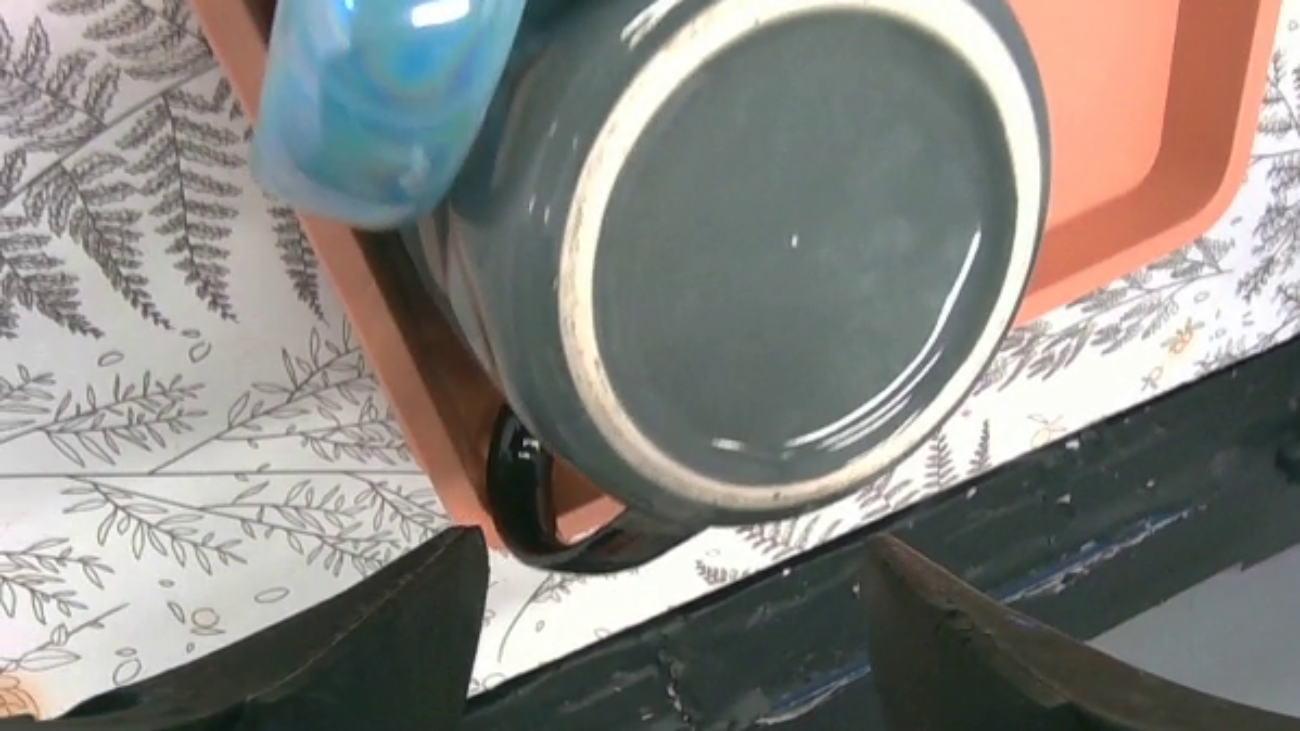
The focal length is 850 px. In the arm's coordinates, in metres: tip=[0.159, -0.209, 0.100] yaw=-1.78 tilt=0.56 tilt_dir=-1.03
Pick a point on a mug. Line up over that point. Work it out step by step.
Mug: at (730, 241)
Where the gripper would land: (535, 375)
Error right in the picture ≈ -0.002 m
Error up in the picture ≈ 0.061 m
Picture right, in the arm's axes = (cos(yaw), sin(yaw)) = (cos(-1.78), sin(-1.78)) = (-0.208, -0.978)
Picture up, in the arm's axes = (-sin(yaw), cos(yaw)) = (0.978, -0.208)
Move = error right × picture right + error up × picture up = -0.002 × (-0.208, -0.978) + 0.061 × (0.978, -0.208) = (0.060, -0.011) m
Goal = tip + move = (0.159, -0.209) + (0.060, -0.011) = (0.219, -0.220) m
Distance to move = √(0.060² + (-0.011)²) = 0.061 m
Lined up before moving (within 0.02 m)? 0.061 ≥ 0.02, so no
